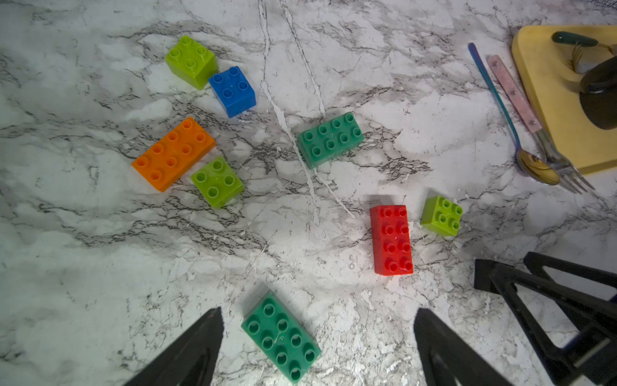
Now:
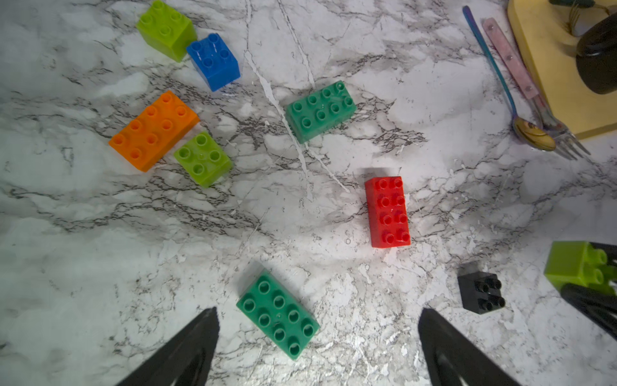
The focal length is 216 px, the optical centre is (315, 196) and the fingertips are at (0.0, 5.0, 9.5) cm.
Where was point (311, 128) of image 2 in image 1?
[321, 156]
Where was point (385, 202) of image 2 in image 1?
[389, 230]
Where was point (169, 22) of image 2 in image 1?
[195, 55]
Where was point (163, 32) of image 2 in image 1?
[188, 64]
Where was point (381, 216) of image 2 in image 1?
[384, 243]
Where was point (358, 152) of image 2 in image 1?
[365, 179]
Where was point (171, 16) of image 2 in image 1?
[196, 51]
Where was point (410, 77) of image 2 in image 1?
[417, 108]
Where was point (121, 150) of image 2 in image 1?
[143, 171]
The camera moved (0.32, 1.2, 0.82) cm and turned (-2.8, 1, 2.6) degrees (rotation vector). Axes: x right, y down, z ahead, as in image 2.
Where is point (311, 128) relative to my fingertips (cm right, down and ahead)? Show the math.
Same point in image 1: (321, 156)
Lens distortion: small, but non-square pixels can throw off triangulation
Depth ≈ 19.7 cm
Right of the camera ≈ -0.3 cm
Down from the camera ≈ -5.8 cm
Offset = (right, down, depth) − fingertips = (-0.3, -5.8, 19.7) − (0.0, 5.0, 9.5) = (-0.3, -10.8, 10.2) cm
Would the fingertips close on that exact spot? no
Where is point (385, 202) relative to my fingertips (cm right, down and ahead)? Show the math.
Same point in image 1: (389, 230)
Lens distortion: small, but non-square pixels can throw off triangulation
Depth ≈ 20.2 cm
Right of the camera = (x − centre x) × depth / focal length = (385 − 315) × 20.2 / 216 = 6.5 cm
Down from the camera = (y − centre y) × depth / focal length = (202 − 196) × 20.2 / 216 = 0.6 cm
Offset = (right, down, depth) − fingertips = (6.5, 0.6, 20.2) − (0.0, 5.0, 9.5) = (6.5, -4.4, 10.7) cm
Would the fingertips close on that exact spot? no
